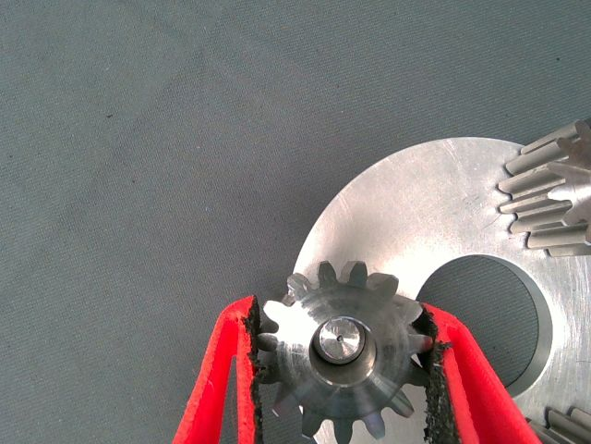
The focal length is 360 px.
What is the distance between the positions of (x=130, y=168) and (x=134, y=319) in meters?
0.054

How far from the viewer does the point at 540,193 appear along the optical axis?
107 mm

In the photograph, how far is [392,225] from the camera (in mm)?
126

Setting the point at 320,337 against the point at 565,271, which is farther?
the point at 565,271

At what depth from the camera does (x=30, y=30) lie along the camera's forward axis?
136 mm

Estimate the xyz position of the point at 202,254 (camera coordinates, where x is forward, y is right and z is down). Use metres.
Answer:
(0.129, -0.036, 0.010)

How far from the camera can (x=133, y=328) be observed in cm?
12.5

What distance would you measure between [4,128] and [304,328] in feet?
0.442

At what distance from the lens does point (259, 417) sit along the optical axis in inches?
2.63

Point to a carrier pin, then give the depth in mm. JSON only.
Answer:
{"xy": [340, 339], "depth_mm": 82}

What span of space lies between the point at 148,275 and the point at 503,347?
0.131 m

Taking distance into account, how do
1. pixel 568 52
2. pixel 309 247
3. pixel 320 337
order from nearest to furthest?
pixel 320 337 → pixel 309 247 → pixel 568 52

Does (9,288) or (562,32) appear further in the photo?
(562,32)

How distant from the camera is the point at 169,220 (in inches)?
5.13

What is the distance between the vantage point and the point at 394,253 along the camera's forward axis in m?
0.125

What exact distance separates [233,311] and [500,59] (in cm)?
14.2

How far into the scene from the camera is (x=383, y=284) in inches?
3.47

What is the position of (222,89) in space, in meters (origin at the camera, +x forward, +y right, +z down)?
(0.137, -0.030, -0.052)
